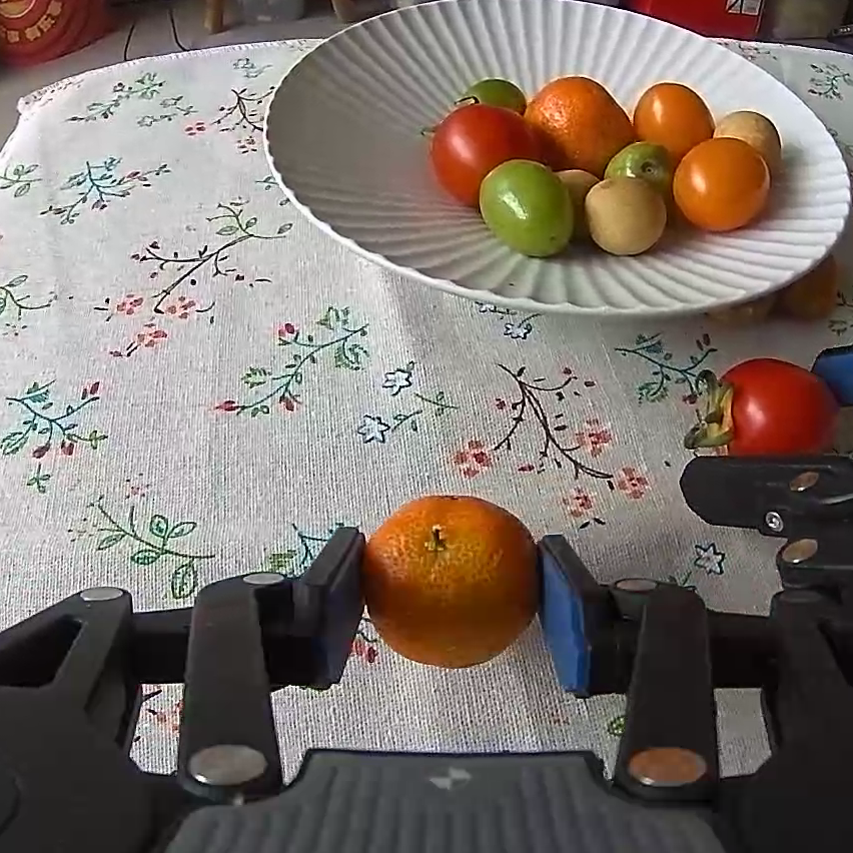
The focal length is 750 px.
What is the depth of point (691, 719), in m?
0.07
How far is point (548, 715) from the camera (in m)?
0.16
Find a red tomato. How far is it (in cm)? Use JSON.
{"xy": [474, 141], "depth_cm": 24.0}
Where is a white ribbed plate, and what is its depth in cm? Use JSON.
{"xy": [351, 109], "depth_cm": 26.8}
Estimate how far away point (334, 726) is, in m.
0.15
